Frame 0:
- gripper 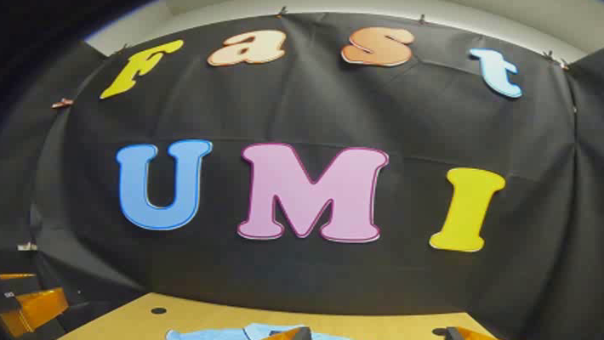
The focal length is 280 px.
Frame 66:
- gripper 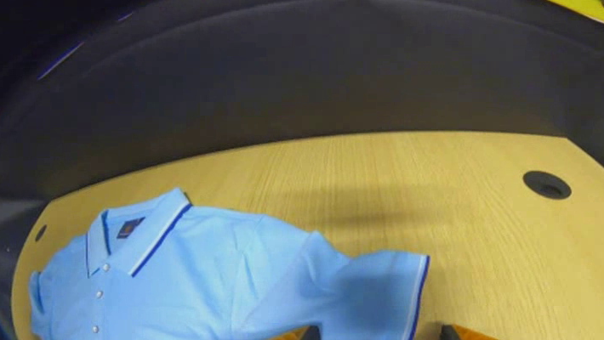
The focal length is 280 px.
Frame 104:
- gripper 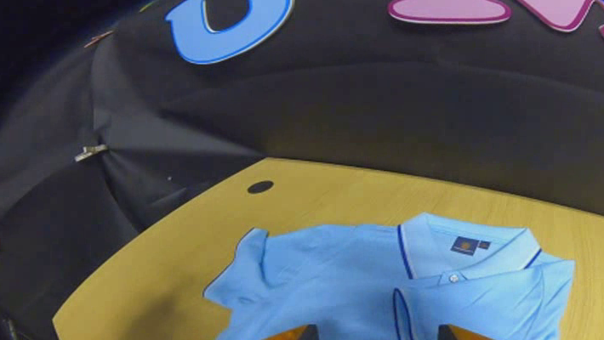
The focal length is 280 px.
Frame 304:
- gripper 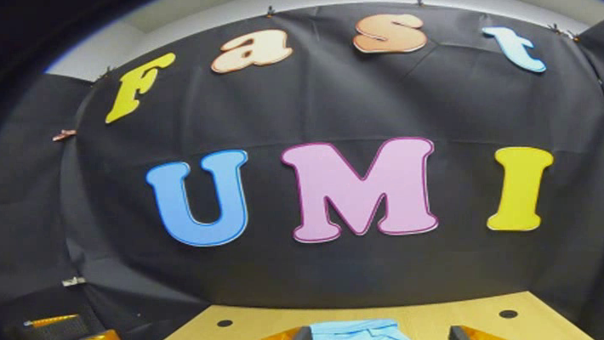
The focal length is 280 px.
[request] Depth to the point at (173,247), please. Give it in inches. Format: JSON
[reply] {"estimate_in": 28.3}
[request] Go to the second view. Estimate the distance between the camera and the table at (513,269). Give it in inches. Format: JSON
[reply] {"estimate_in": 5.6}
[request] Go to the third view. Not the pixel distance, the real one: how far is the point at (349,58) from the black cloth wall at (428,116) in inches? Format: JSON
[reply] {"estimate_in": 5.7}
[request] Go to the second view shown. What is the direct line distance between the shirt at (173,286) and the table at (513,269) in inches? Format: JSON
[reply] {"estimate_in": 11.0}
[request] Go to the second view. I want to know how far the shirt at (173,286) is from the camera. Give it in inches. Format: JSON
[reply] {"estimate_in": 7.7}
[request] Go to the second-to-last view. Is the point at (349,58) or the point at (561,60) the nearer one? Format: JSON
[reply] {"estimate": "point at (561,60)"}
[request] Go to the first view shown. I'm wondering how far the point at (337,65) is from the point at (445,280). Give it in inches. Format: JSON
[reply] {"estimate_in": 30.9}
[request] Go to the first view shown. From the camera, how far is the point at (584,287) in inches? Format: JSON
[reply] {"estimate_in": 16.7}
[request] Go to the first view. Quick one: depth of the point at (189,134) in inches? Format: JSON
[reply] {"estimate_in": 29.9}
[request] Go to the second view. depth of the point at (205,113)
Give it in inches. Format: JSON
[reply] {"estimate_in": 13.2}
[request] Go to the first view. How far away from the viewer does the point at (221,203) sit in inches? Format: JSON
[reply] {"estimate_in": 28.8}
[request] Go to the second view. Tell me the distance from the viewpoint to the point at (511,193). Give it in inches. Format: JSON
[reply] {"estimate_in": 8.3}
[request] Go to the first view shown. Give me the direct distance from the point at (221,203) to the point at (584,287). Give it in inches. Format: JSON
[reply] {"estimate_in": 46.6}
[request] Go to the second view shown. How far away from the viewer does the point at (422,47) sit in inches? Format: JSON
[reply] {"estimate_in": 9.8}
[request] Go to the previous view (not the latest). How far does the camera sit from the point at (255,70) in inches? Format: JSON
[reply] {"estimate_in": 17.7}
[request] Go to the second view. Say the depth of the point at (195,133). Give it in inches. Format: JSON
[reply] {"estimate_in": 14.2}
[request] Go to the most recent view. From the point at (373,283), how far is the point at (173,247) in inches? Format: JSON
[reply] {"estimate_in": 23.4}
